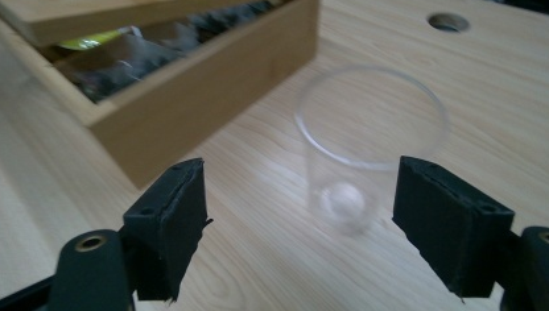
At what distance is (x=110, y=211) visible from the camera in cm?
21.3

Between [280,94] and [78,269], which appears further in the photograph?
[280,94]

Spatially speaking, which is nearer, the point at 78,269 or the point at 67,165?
the point at 78,269

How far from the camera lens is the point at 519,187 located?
21.3 cm

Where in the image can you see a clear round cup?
[366,160]

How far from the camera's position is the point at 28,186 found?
0.757 feet

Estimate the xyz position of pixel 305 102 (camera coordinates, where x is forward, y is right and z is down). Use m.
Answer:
(0.278, 0.030, -0.052)

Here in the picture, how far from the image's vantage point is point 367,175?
0.736 ft

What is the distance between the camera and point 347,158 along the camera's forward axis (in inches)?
9.25

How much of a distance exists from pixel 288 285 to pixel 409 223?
11.2 centimetres

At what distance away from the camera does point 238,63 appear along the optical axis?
233 mm

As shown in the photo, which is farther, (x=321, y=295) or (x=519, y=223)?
(x=519, y=223)

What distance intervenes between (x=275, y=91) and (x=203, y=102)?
3.44 inches

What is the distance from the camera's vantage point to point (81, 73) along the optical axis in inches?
8.55

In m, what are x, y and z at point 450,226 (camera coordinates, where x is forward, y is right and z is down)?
(0.072, 0.044, 0.018)

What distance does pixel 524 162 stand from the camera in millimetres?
226

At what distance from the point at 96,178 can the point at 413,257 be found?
0.244 metres

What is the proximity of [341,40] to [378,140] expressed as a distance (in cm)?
15.7
